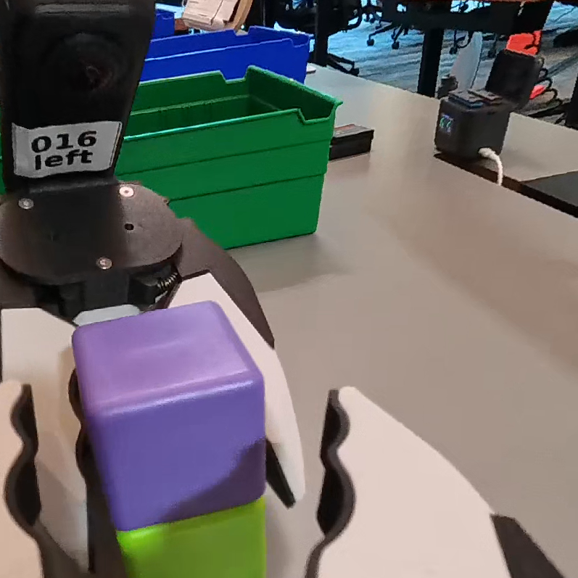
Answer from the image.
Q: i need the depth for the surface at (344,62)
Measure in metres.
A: 5.108 m
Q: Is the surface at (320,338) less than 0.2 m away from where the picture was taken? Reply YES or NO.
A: NO
